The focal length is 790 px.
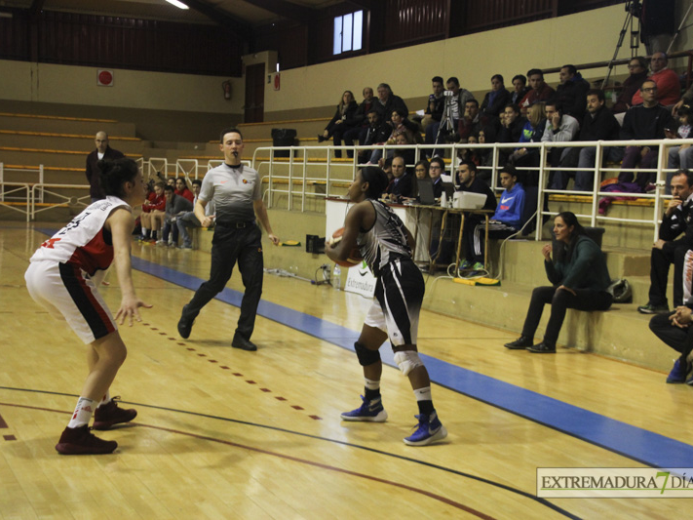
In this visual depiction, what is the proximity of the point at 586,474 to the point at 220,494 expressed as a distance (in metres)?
1.87

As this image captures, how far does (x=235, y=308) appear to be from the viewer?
9098 mm

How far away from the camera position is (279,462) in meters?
4.05

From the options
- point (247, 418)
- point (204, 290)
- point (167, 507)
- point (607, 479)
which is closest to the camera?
point (167, 507)

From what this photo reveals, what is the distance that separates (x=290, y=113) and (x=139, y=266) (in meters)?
12.3

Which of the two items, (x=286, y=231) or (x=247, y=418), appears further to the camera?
(x=286, y=231)

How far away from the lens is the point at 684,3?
1270 centimetres

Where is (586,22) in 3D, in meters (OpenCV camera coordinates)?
(4.37, -4.32, 14.46)

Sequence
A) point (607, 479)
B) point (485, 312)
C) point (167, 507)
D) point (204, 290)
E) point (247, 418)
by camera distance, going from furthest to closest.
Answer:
point (485, 312) → point (204, 290) → point (247, 418) → point (607, 479) → point (167, 507)

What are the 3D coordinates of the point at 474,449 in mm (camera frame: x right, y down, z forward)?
(719, 1064, 4456)

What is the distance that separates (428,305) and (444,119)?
4.20 metres

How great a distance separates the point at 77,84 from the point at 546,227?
20.2 meters

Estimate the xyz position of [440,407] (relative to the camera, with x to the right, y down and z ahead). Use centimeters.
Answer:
(63, 99, 534)

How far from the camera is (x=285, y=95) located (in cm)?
2456

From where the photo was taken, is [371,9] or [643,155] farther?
[371,9]

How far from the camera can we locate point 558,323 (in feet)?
23.9

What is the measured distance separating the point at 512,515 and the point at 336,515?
78cm

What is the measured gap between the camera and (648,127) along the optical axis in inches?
370

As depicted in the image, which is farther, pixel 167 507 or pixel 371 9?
pixel 371 9

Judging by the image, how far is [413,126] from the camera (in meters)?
12.6

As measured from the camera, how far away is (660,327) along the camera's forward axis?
21.2 feet

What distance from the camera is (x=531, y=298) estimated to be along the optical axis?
7544mm

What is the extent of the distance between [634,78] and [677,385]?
629 centimetres
